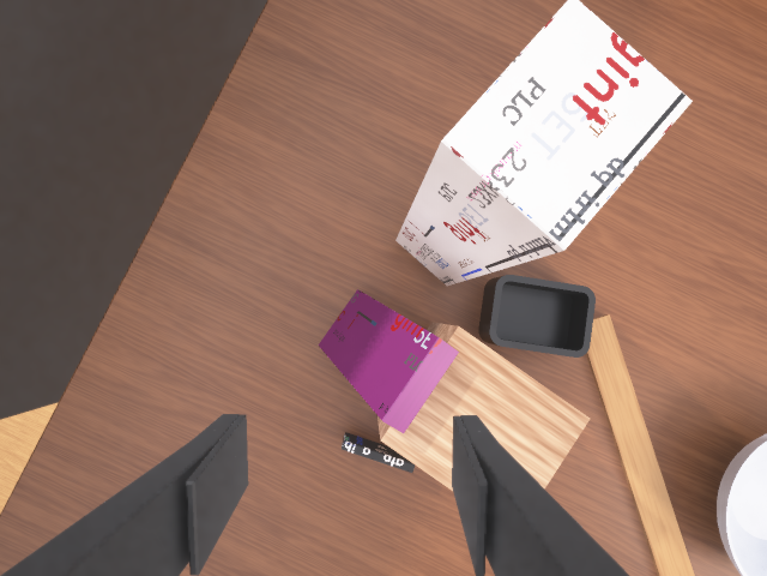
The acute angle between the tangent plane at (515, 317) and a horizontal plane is 0 degrees.
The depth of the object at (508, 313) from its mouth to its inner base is 2.9 centimeters.
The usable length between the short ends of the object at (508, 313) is 6.6 centimeters.
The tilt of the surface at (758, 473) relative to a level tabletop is 0 degrees.
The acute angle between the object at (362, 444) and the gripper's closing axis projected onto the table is 19 degrees.
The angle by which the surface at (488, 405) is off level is 0 degrees.
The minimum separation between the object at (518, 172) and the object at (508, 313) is 2.3 centimeters.
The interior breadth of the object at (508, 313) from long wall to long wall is 4.4 centimeters.
